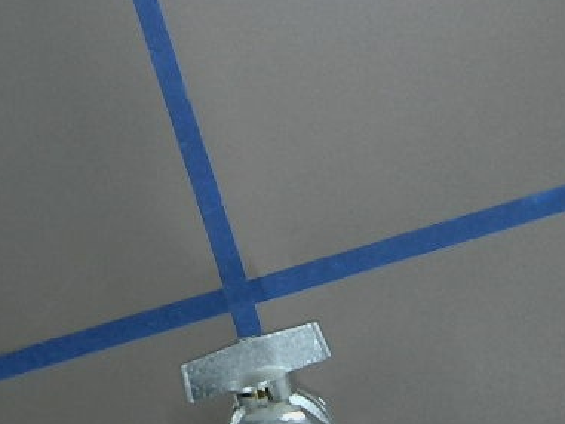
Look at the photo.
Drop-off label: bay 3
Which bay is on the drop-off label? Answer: The drop-off label says bay 3.
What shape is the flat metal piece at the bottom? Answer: It is roughly a long rectangle.
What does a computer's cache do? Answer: It keeps often-used data close at hand so it can be fetched faster.
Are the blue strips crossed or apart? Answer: Crossed
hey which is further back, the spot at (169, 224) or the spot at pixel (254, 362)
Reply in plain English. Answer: The spot at (169, 224).
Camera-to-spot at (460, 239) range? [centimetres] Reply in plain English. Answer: That's 28.0 cm.
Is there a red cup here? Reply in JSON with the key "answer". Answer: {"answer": "no"}
